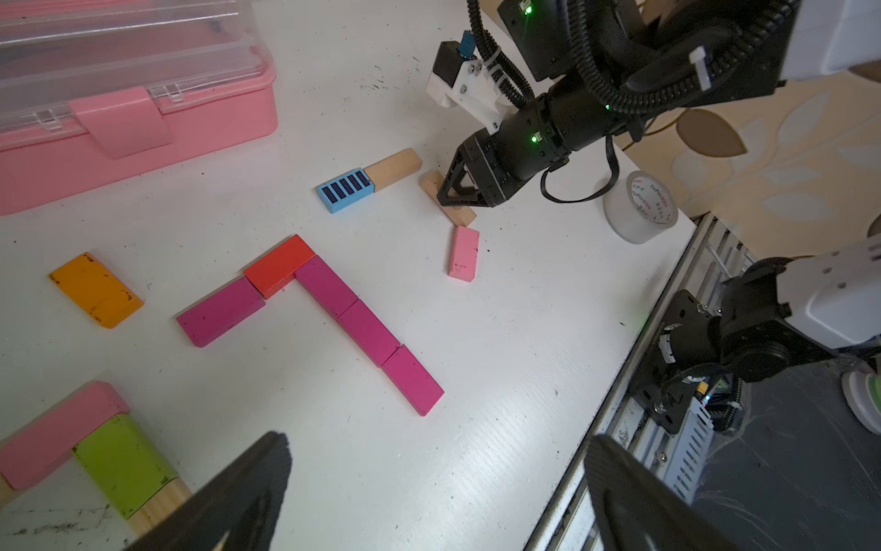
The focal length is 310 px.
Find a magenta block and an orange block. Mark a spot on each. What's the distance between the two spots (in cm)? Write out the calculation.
Magenta block: at (236, 301), depth ~ 27.2 cm
Orange block: at (270, 274), depth ~ 28.7 cm
Gap in the image plane ~ 3.1 cm
Depth gap = 28.7 - 27.2 = 1.5 cm
Total distance = sqrt(gap in the image plane**2 + depth gap**2) = sqrt(3.1**2 + 1.5**2) = 3.4 cm
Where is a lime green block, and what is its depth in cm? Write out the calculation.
Position in the image: (124, 462)
Opposite edges: (96, 430), (151, 496)
Span in pixels = sqrt((151 - 96)**2 + (496 - 430)**2) = 86 px
Physical span ~ 5.9 cm
Depth = focal length * physical span / span in pixels = 310 * 5.9 / 86 = 21.3 cm
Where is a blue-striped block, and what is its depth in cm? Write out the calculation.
Position in the image: (347, 188)
Opposite edges: (322, 201), (368, 178)
Span in pixels = sqrt((368 - 322)**2 + (201 - 178)**2) = 51 px
Physical span ~ 5.9 cm
Depth = focal length * physical span / span in pixels = 310 * 5.9 / 51 = 35.9 cm
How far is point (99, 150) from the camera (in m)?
0.256
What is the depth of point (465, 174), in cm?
36.3
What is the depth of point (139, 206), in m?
0.288
